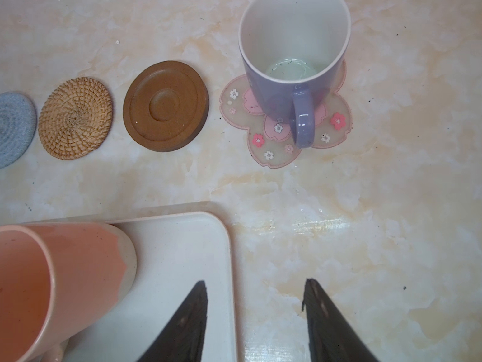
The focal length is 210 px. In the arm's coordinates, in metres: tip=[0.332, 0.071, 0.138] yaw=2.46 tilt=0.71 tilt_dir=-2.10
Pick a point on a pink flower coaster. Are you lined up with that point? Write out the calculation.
Pink flower coaster: pixel (274, 150)
Where the gripper would land if lowered vertically: (269, 258)
Offset right in the picture ≈ 0.006 m
Offset up in the picture ≈ 0.108 m
Picture right, in the arm's axes = (cos(yaw), sin(yaw)) = (cos(2.46), sin(2.46)) = (-0.777, 0.630)
Picture up, in the arm's axes = (-sin(yaw), cos(yaw)) = (-0.630, -0.777)
Move = offset right × picture right + offset up × picture up = 0.006 × (-0.777, 0.630) + 0.108 × (-0.630, -0.777) = (-0.073, -0.080) m
Goal = tip + move = (0.332, 0.071) + (-0.073, -0.080) = (0.259, -0.009) m
Length of the move = √((-0.073)² + (-0.080)²) = 0.108 m
Lined up (within 0.02 m)? 0.108 ≥ 0.02, so no
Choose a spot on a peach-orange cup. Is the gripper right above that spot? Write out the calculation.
Peach-orange cup: pixel (41, 277)
Where the gripper would land if lowered vertically: (269, 258)
Offset right in the picture ≈ -0.219 m
Offset up in the picture ≈ -0.018 m
Picture right, in the arm's axes = (cos(yaw), sin(yaw)) = (cos(2.46), sin(2.46)) = (-0.777, 0.630)
Picture up, in the arm's axes = (-sin(yaw), cos(yaw)) = (-0.630, -0.777)
Move = offset right × picture right + offset up × picture up = -0.219 × (-0.777, 0.630) + (-0.018) × (-0.630, -0.777) = (0.182, -0.124) m
Goal = tip + move = (0.332, 0.071) + (0.182, -0.124) = (0.514, -0.053) m
Length of the move = √(0.182² + (-0.124)²) = 0.220 m
Lined up (within 0.02 m)? 0.220 ≥ 0.02, so no
